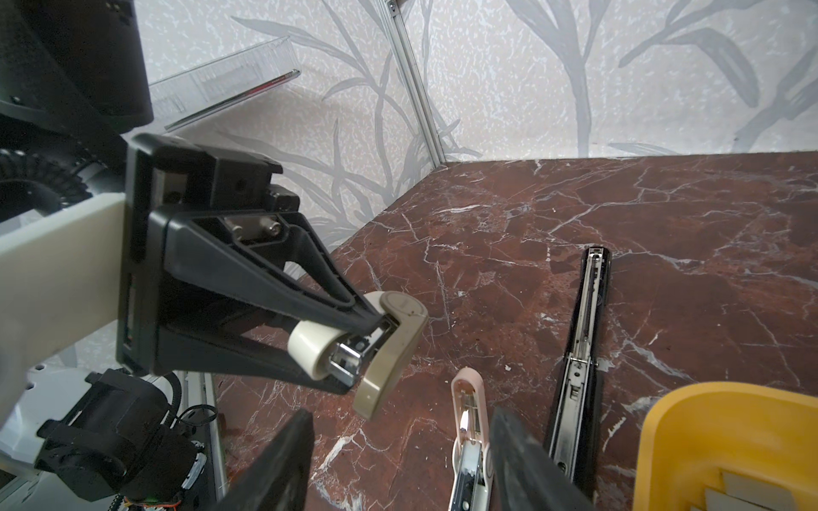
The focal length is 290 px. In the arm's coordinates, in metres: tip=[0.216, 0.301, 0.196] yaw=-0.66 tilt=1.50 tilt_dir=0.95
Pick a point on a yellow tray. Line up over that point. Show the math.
Yellow tray: at (739, 428)
Going straight down, the gripper lands: below the picture
Error right in the picture ≈ 0.155 m
Error up in the picture ≈ 0.039 m
Picture right, in the arm's axes = (cos(yaw), sin(yaw)) = (cos(-0.66), sin(-0.66)) = (0.790, -0.613)
Picture up, in the arm's axes = (-sin(yaw), cos(yaw)) = (0.613, 0.790)
Move = error right × picture right + error up × picture up = 0.155 × (0.790, -0.613) + 0.039 × (0.613, 0.790) = (0.146, -0.064) m
Target = tip + move = (0.216, 0.301) + (0.146, -0.064) = (0.362, 0.237) m
Distance to move = √(0.146² + (-0.064)²) = 0.159 m
Lined up before the move (within 0.02 m)? 0.159 ≥ 0.02, so no
